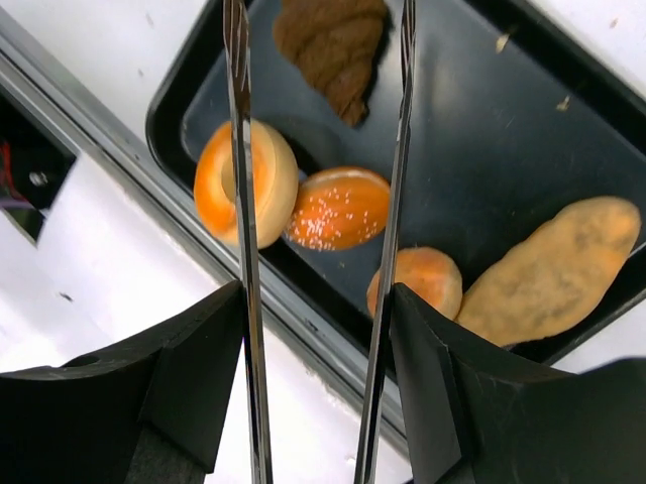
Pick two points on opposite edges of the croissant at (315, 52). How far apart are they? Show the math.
True size ≈ 6.2 cm
Edge pixels: (275, 44), (371, 64)
Apparent size = √((371 - 275)² + (64 - 44)²) = 98 px
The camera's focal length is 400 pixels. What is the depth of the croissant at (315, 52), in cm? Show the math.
Distance = focal length · true size / apparent size = 400 · 6.2 / 98 = 25.3 cm
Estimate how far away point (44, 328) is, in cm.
42.8
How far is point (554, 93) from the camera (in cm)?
24.6
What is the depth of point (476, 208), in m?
0.28
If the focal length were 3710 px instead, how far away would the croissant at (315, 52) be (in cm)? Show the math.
Distance = focal length · true size / apparent size = 3710 · 6.2 / 98 = 234.7 cm
